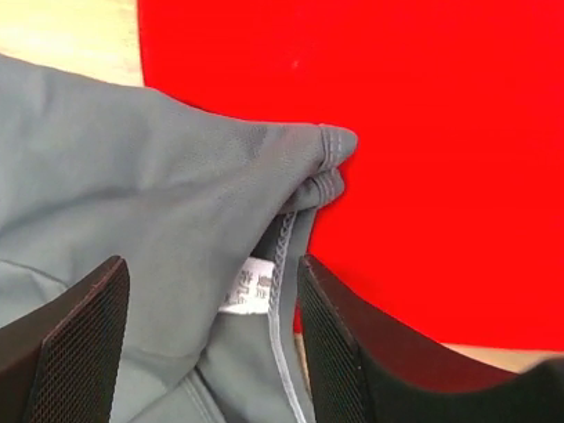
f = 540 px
Give me the direct distance from the point at (173,289) to the point at (306,235). Give it in inches. No need to be exact.
=> I'd say 2 inches.
Estimate how far from the lens the point at (306,235) is. Give it in inches. No need to be exact.
=> Maybe 8 inches.
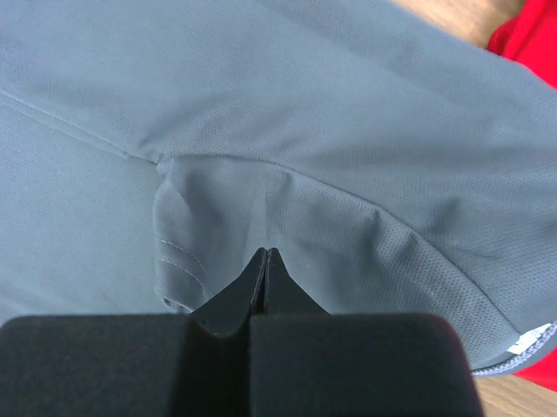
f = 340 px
Give me the direct distance from the point at (174,259) to the point at (180,170). Give it in inches. No need to be exact.
=> I'd say 2 inches.
Estimate how far from the lens the point at (60,35) is. Give it in inches. No need to be exact.
=> Maybe 6 inches.
